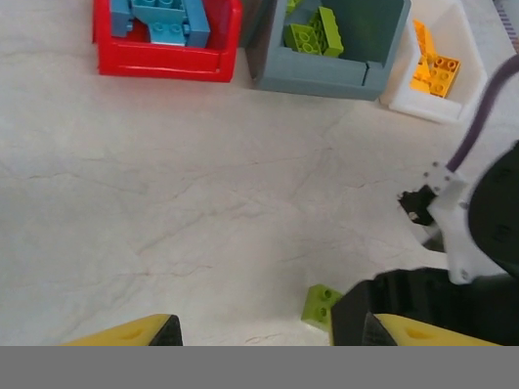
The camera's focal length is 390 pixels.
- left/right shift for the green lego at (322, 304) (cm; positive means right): +4.4
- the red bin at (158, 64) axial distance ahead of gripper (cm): 28.1
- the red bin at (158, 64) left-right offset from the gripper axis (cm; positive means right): -9.7
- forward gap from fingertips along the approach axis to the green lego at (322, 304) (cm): 18.5
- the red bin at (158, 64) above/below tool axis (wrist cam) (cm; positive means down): -2.5
